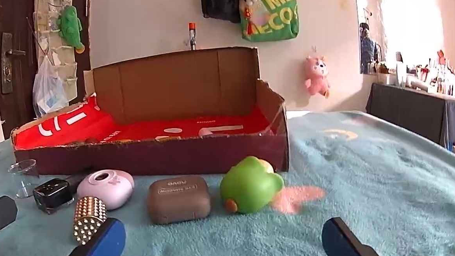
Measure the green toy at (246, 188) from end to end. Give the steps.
Actual size ≈ 4.6 cm
Endpoints: (226, 207), (271, 166)
Apparent size = √((271 - 226)² + (207 - 166)²) = 61 px
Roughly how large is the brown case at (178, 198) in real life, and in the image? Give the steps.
Actual size ≈ 4.7 cm
Endpoints: (146, 204), (209, 194)
Apparent size = √((209 - 146)² + (204 - 194)²) = 64 px
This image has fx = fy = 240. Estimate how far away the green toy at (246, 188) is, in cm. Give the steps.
Distance from the camera = focal length × actual size / apparent size = 240 × 4.6 / 61 = 18.1 cm
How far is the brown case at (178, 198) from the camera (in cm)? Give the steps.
Distance from the camera = focal length × actual size / apparent size = 240 × 4.7 / 64 = 17.6 cm
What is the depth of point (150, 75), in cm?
45.4
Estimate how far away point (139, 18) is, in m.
1.237
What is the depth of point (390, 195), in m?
0.168
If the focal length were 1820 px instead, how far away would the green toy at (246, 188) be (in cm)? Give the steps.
Distance from the camera = focal length × actual size / apparent size = 1820 × 4.6 / 61 = 137.2 cm
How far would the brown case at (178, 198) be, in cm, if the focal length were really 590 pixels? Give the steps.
Distance from the camera = focal length × actual size / apparent size = 590 × 4.7 / 64 = 43.3 cm
